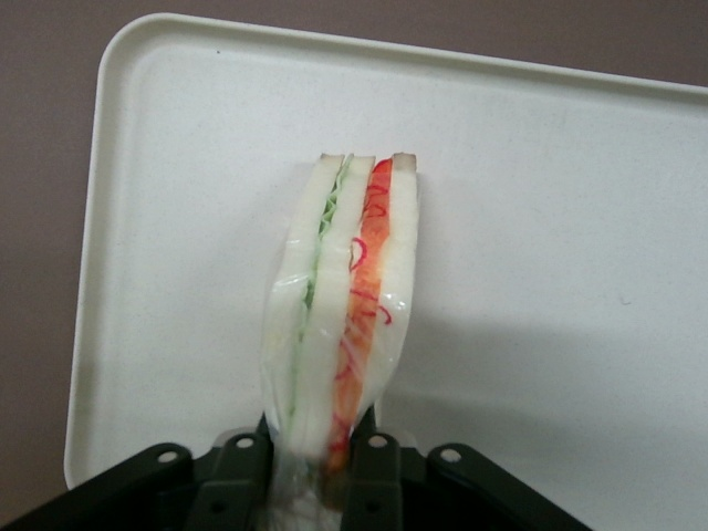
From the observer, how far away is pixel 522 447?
0.23 meters

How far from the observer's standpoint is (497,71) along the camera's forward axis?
0.21 meters

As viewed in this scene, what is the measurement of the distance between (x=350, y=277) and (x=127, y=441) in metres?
0.18

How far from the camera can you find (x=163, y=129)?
0.716ft

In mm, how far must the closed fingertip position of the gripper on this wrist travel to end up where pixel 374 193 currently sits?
85

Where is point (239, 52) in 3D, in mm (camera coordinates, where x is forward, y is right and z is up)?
(215, -59, 110)

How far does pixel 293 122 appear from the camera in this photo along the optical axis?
0.711 feet

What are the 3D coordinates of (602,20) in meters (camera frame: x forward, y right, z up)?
(0.211, 0.121, 0.124)

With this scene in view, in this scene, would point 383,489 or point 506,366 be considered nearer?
point 383,489

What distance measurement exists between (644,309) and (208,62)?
25.6 centimetres

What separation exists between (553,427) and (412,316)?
9.6 cm

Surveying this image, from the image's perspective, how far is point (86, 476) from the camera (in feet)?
0.76

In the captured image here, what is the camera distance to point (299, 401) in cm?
12.4

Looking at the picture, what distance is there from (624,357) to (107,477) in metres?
0.23

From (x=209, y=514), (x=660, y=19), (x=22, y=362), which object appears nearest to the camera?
(x=209, y=514)

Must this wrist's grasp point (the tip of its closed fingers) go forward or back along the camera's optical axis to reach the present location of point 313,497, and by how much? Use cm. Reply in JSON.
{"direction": "back", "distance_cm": 4.9}

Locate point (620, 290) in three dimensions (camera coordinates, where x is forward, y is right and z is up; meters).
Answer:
(0.220, 0.136, -0.010)

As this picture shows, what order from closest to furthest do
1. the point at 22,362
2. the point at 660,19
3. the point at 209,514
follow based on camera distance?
the point at 209,514 → the point at 660,19 → the point at 22,362

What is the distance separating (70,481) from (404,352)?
191 mm

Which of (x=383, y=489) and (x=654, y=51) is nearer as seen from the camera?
(x=383, y=489)

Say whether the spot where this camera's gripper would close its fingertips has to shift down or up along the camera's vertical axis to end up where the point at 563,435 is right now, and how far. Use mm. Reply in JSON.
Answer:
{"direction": "down", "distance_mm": 35}

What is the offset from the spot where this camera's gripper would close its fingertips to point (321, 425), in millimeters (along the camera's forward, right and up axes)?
(-43, 2, 9)

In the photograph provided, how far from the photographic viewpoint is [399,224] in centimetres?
15.4

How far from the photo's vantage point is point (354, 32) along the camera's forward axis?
0.706ft

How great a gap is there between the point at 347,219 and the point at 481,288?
0.10 m

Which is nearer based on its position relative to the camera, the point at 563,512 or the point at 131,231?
the point at 563,512

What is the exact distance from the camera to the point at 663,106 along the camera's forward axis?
213mm
